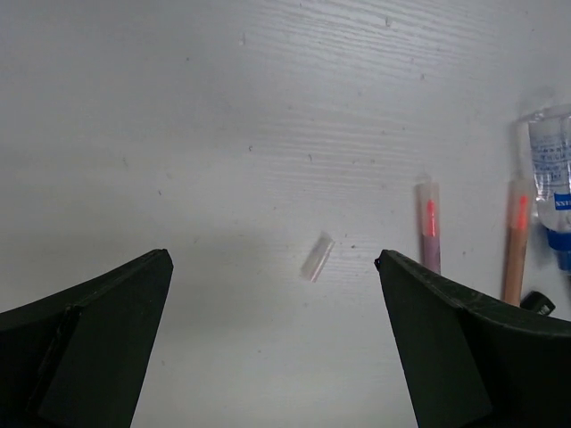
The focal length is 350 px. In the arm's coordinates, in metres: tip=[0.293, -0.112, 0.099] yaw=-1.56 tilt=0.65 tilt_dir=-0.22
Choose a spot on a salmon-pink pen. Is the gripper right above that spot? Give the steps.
Salmon-pink pen: pixel (429, 192)
Going straight down, the gripper lands at: (256, 210)
Offset right in the image ≈ 0.125 m
Offset up in the image ≈ 0.009 m
Image right, in the arm's axes = (cos(yaw), sin(yaw)) = (cos(-1.56), sin(-1.56)) = (0.011, -1.000)
Image up, in the arm's axes = (-sin(yaw), cos(yaw)) = (1.000, 0.011)
Move = offset right × image right + offset up × image up = 0.125 × (0.011, -1.000) + 0.009 × (1.000, 0.011) = (0.010, -0.125) m
New position = tip + move = (0.293, -0.112) + (0.010, -0.125) = (0.303, -0.237) m
Length of the move = √(0.010² + (-0.125)²) = 0.125 m
Lined up (within 0.02 m)? 0.125 ≥ 0.02, so no
